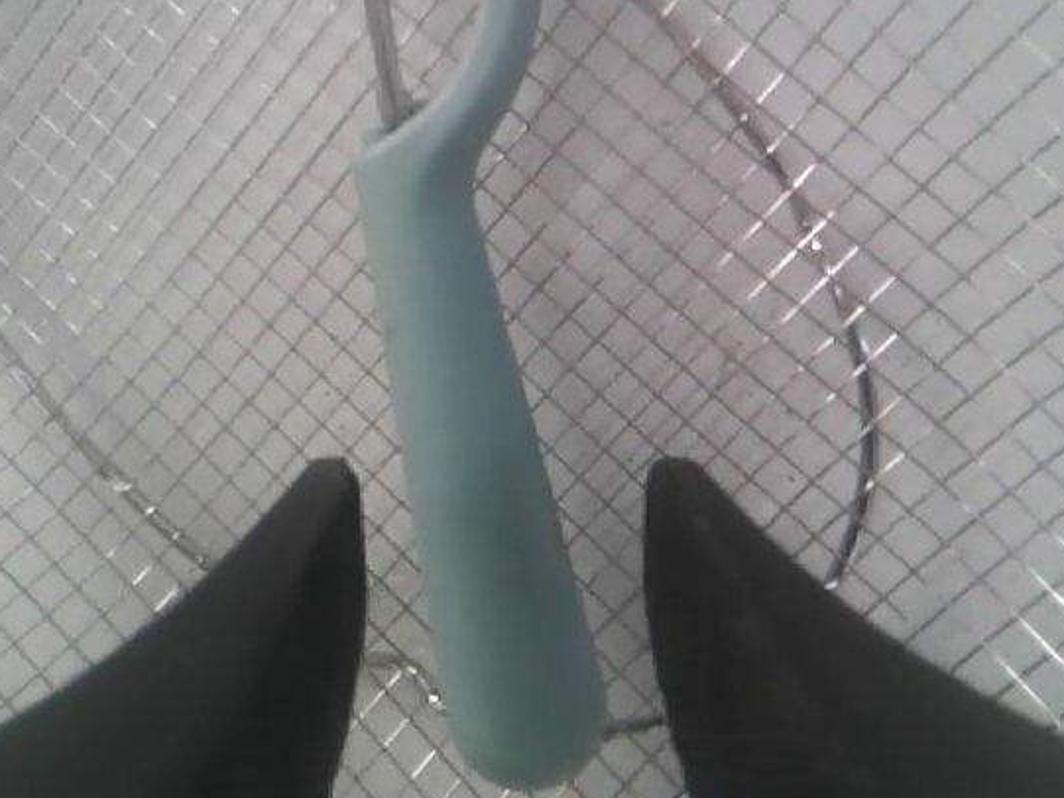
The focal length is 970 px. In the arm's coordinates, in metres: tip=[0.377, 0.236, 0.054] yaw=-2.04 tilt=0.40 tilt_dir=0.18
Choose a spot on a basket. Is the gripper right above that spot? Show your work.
Basket: at (101, 103)
Going straight down, the gripper lands at: (561, 492)
Error right in the picture ≈ -0.087 m
Error up in the picture ≈ 0.066 m
Picture right, in the arm's axes = (cos(yaw), sin(yaw)) = (cos(-2.04), sin(-2.04)) = (-0.452, -0.892)
Picture up, in the arm's axes = (-sin(yaw), cos(yaw)) = (0.892, -0.452)
Move = error right * picture right + error up * picture up = -0.087 * (-0.452, -0.892) + 0.066 * (0.892, -0.452) = (0.098, 0.048) m
Goal = tip + move = (0.377, 0.236) + (0.098, 0.048) = (0.475, 0.284) m
Length of the move = sqrt(0.098^2 + 0.048^2) = 0.109 m
Lined up (within 0.02 m)? 0.109 >= 0.02, so no
